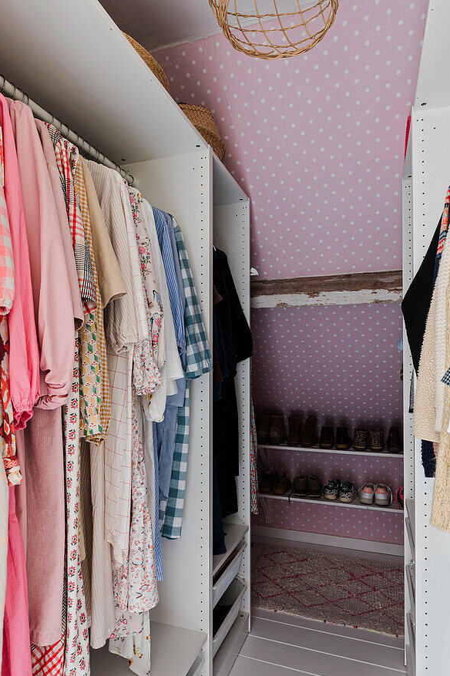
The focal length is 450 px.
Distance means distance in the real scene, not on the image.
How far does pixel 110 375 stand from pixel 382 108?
1453mm

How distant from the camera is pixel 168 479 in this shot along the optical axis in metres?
1.55

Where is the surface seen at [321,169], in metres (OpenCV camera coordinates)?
(0.42, -0.73, 2.00)

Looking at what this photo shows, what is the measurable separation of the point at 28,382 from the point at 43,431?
7.3 inches

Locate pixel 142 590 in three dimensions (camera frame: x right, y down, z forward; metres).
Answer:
(-0.22, 0.66, 1.16)

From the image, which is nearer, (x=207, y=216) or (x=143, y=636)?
(x=143, y=636)

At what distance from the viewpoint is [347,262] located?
2.34 meters

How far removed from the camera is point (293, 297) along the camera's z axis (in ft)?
8.06

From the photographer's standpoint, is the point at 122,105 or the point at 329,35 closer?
the point at 122,105

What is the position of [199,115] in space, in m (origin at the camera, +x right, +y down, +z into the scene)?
(-0.09, -0.85, 1.78)

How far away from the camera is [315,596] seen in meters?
2.40

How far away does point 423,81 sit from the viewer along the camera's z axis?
121 cm

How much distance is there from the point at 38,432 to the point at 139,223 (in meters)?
0.64

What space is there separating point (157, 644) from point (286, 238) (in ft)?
6.01

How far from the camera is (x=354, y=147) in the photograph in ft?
6.24

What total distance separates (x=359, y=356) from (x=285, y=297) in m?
0.65

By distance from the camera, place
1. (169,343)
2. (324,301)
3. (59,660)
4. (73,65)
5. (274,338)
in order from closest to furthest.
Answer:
(59,660) → (73,65) → (169,343) → (324,301) → (274,338)

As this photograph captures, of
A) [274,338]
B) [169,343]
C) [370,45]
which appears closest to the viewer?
[169,343]

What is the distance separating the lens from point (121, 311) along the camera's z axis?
3.65ft

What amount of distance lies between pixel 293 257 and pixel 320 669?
1.90 m

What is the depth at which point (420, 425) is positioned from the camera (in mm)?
995

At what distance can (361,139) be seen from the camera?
6.15ft

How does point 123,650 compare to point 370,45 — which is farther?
point 370,45
